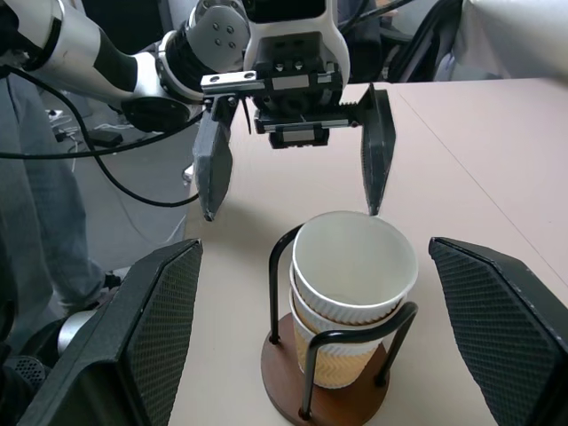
Q1. Can you tell how far the paper cups located at (353, 259) is from the camera?
(A) 15.6 in
(B) 27.4 in
(C) 8.9 in
(D) 48.2 in
A1. (C) 8.9 in

Q2. The point at (83, 19) — depth?
(A) 11.7 in
(B) 8.0 in
A2. (A) 11.7 in

Q3. How far is the point at (195, 227) from me, looking through this camera?
(A) 55.5 in
(B) 29.3 in
(C) 15.5 in
A3. (C) 15.5 in

Q4. In this image, is the point at (37, 45) over 20 in away from the camera?
(A) No
(B) Yes
A4. (A) No

